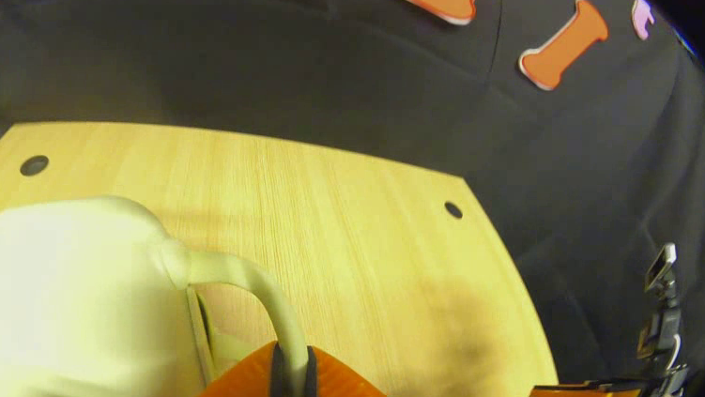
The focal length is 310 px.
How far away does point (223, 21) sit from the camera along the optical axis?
0.30 meters

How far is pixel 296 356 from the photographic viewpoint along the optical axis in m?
0.11

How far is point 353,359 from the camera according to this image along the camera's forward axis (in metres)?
0.35

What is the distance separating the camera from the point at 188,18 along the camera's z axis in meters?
0.29

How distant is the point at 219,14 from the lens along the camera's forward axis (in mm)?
293

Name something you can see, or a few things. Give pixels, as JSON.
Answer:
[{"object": "small pale yellow suitcase", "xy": [61, 335]}, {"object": "wooden table", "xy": [353, 241]}]

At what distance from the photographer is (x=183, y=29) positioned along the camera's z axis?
0.996ft

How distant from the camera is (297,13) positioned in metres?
0.32
